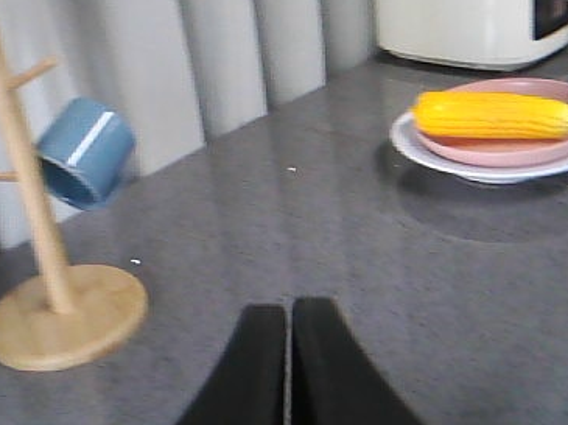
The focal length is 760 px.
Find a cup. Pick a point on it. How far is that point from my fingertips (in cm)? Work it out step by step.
Where the fingertips would meet: pixel (302, 378), depth ~ 11.6 cm
Cup: pixel (84, 148), depth ~ 57.0 cm
Forward = object depth - fingertip depth = 57.0 - 11.6 = 45.4 cm
Right of the fingertips ~ -16.3 cm
Down from the fingertips ~ -4.2 cm
Distance = sqrt(forward**2 + right**2 + down**2) = sqrt(45.4**2 + (-16.3)**2 + (-4.2)**2) = 48.4 cm
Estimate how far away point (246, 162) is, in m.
0.812
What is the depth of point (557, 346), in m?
0.506
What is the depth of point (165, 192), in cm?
76.7
